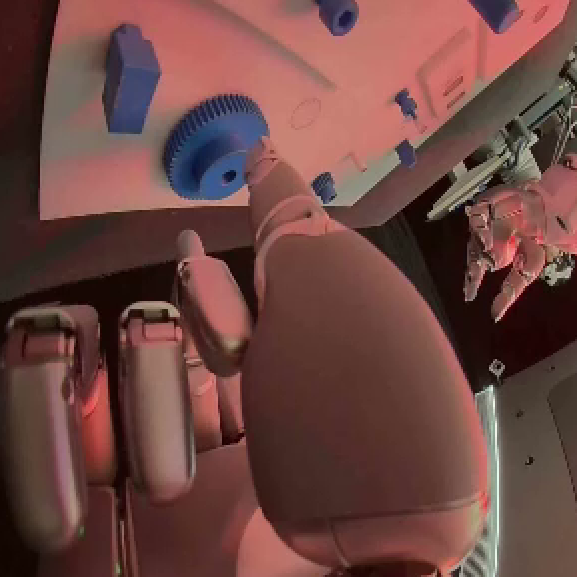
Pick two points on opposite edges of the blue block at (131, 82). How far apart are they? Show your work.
True size ≈ 3.1 cm
Endpoints: (128, 135), (135, 27)
Size in the image = √((135 − 128)² + (135 − 27)²) = 108 px
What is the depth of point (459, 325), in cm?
194.1
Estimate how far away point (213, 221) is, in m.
0.238
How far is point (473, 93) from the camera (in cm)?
23.5
